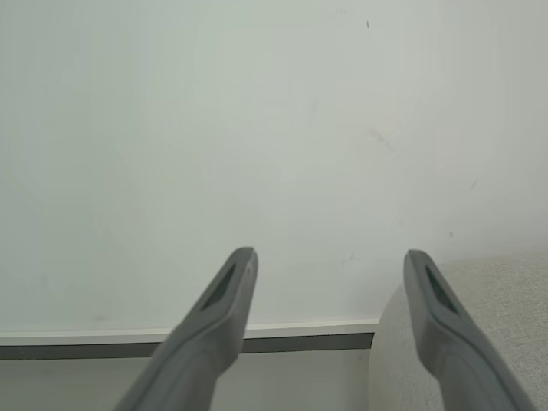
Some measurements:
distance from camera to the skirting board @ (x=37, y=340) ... 32.0 inches
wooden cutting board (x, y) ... not visible
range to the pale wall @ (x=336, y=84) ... 22.2 inches
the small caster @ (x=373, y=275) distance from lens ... small caster not found
